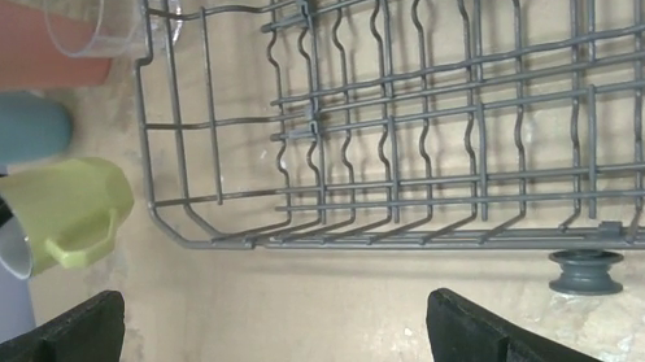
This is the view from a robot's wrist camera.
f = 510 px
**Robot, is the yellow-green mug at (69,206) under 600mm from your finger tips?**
Yes

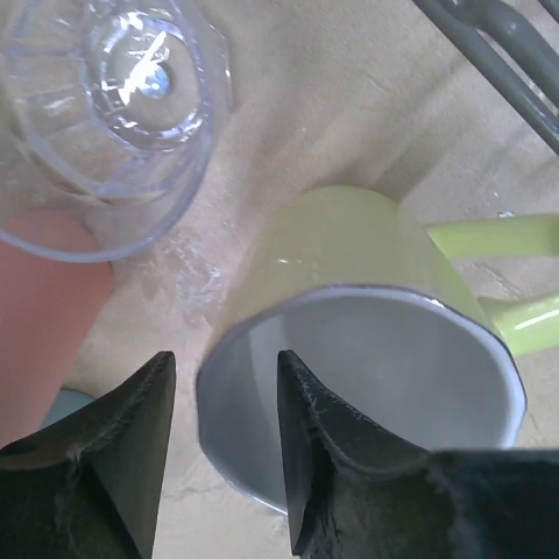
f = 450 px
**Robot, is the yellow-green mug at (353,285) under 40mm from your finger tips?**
No

